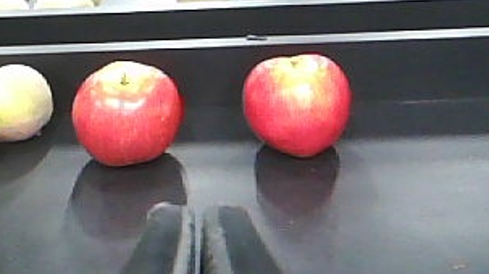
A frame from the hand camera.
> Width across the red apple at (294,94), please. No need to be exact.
~9 centimeters
